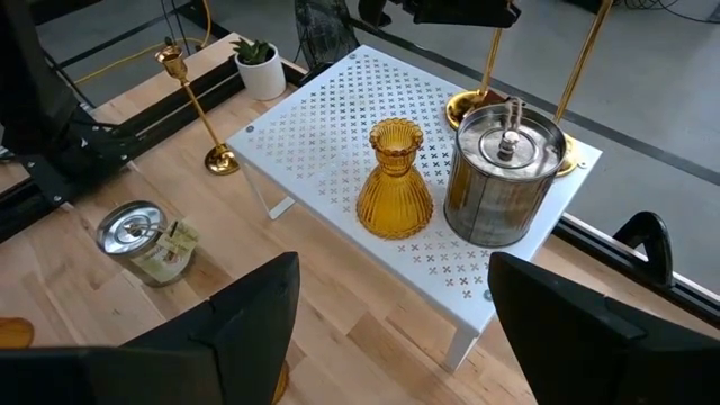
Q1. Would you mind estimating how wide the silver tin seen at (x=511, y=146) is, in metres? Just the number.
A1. 0.073

